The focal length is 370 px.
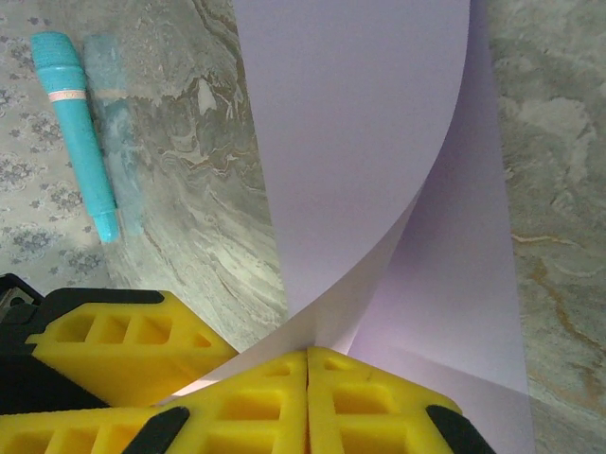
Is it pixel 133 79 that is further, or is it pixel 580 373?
pixel 133 79

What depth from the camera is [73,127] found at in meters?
0.41

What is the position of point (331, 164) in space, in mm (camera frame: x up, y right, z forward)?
(22, 10, 129)

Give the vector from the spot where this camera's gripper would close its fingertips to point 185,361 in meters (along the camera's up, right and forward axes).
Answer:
(-0.005, -0.037, 0.017)

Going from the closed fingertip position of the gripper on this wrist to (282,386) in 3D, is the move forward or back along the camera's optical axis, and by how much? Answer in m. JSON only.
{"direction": "back", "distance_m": 0.022}

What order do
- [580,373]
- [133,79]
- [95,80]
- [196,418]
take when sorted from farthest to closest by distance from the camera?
1. [95,80]
2. [133,79]
3. [580,373]
4. [196,418]

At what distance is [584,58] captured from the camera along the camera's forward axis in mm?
68

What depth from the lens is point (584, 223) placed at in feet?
0.24

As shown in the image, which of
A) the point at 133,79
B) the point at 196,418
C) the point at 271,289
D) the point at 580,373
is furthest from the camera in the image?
the point at 133,79

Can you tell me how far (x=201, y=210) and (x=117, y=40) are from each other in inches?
6.80

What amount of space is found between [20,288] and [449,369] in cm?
16.0

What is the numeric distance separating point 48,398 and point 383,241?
0.12 metres

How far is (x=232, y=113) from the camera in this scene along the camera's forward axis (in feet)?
0.58

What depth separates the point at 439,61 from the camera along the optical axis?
0.09 metres

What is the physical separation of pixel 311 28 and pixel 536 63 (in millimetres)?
72

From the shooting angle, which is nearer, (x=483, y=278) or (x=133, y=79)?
(x=483, y=278)

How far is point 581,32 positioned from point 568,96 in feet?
0.04

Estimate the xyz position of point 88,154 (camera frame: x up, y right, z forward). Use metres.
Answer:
(0.083, -0.246, 0.419)

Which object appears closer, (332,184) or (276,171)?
(332,184)

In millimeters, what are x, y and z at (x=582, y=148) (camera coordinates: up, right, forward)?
(16, 55, 72)

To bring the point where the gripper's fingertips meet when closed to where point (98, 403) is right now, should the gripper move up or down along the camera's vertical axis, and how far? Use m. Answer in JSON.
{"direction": "down", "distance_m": 0.024}

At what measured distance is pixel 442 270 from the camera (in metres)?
0.10

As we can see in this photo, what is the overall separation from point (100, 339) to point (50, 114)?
0.65 m

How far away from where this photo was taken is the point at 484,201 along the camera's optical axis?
0.295 feet

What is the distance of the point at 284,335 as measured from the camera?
0.09m

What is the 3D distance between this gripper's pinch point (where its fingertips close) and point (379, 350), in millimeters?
48

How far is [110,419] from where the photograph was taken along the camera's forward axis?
0.223ft
